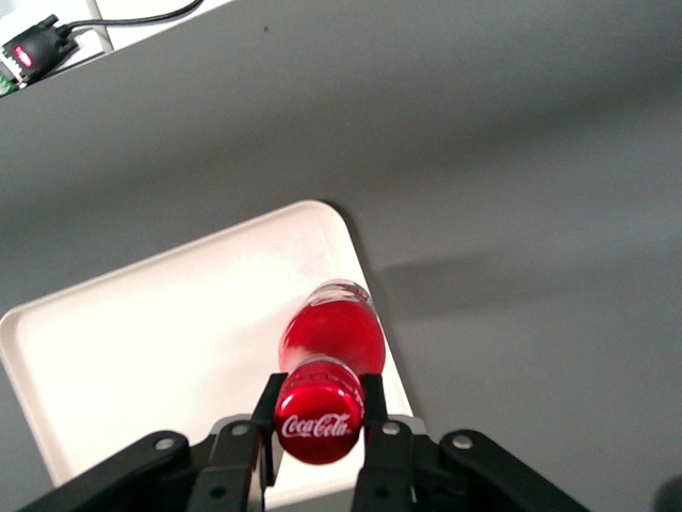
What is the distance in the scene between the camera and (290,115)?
355 millimetres

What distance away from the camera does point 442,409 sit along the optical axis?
0.372m

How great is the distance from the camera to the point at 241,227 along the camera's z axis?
1.205 ft

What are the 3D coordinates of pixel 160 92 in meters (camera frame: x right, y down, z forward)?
(-0.165, -0.146, 0.363)

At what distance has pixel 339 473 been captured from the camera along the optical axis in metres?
0.386

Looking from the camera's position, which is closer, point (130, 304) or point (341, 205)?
point (341, 205)

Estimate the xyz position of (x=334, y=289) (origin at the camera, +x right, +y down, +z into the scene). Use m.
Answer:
(-0.007, 0.019, 0.232)

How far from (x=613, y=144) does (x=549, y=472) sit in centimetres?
29.2

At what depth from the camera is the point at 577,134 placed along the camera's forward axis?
336 mm

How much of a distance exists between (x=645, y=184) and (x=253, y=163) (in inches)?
13.02

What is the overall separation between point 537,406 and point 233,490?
1.163ft

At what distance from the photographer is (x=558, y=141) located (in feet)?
1.108

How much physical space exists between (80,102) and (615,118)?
46.4cm

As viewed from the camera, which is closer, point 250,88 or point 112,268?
point 250,88

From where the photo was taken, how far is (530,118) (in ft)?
1.108

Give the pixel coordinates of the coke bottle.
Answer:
(328, 352)

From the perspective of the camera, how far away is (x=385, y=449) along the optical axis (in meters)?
0.099

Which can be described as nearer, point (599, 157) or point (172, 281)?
point (599, 157)
